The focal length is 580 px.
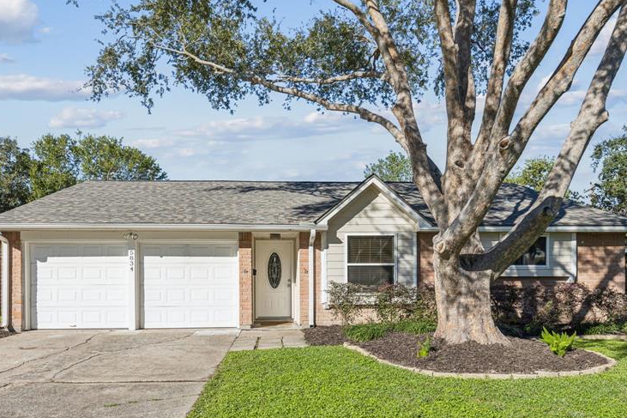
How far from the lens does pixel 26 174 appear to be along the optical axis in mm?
35946

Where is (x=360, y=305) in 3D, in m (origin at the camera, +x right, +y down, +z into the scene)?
(1.14, 2.38, 14.17)

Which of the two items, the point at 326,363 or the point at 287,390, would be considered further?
the point at 326,363

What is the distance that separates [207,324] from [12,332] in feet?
15.5

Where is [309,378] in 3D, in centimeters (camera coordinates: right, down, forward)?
(-6, 234, 791)

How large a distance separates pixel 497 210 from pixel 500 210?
0.09m

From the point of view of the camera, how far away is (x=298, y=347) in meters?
11.1

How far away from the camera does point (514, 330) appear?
12.2 m

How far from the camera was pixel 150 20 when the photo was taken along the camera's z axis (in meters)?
13.1

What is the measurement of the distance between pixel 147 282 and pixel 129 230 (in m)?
1.42

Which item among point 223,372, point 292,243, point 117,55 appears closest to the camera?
point 223,372

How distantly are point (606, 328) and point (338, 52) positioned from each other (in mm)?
8764

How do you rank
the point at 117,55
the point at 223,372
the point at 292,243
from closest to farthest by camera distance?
the point at 223,372 → the point at 117,55 → the point at 292,243

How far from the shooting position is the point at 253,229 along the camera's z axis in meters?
14.3

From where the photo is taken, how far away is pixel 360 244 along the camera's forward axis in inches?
576

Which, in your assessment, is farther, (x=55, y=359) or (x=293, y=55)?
(x=293, y=55)

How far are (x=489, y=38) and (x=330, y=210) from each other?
5511 millimetres

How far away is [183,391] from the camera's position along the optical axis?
24.8 feet

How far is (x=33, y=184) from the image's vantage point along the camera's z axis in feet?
112

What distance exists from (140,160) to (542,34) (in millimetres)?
32571

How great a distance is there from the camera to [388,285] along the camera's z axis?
547 inches

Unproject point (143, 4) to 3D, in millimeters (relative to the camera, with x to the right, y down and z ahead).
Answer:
(-3852, -4618, 12995)

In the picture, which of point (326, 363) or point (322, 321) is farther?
point (322, 321)
